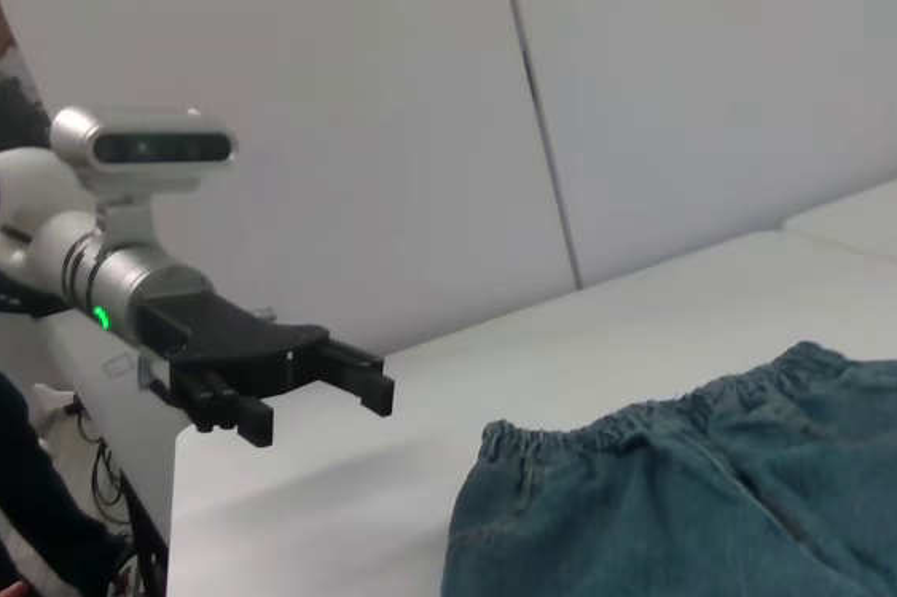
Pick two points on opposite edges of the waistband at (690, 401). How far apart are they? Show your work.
True span ≈ 22.1 cm
Edge pixels: (480, 457), (850, 360)
Span in the image = √((850 − 480)² + (457 − 360)²) = 383 px
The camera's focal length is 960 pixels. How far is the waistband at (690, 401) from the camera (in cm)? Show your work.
Depth = focal length × true span / span in the image = 960 × 22.1 / 383 = 55.4 cm
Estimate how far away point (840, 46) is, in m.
0.878
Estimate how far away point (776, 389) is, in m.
0.523
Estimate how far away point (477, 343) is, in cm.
83.3
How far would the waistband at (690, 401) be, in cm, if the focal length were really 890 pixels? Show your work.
Depth = focal length × true span / span in the image = 890 × 22.1 / 383 = 51.4 cm
